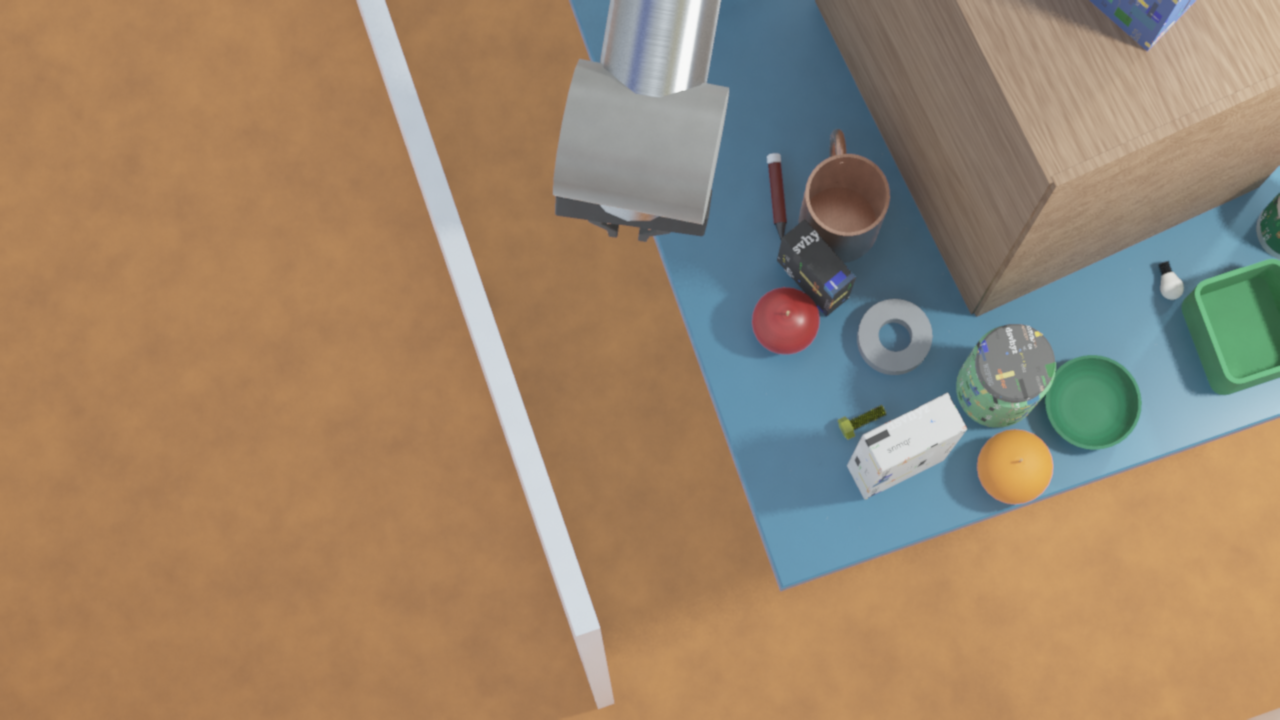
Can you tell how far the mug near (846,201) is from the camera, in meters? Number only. 2.47
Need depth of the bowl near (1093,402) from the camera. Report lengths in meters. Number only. 2.44
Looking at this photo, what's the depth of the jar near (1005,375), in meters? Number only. 2.31
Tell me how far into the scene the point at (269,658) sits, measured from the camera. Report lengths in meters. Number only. 3.05
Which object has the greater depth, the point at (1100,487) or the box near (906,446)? point at (1100,487)
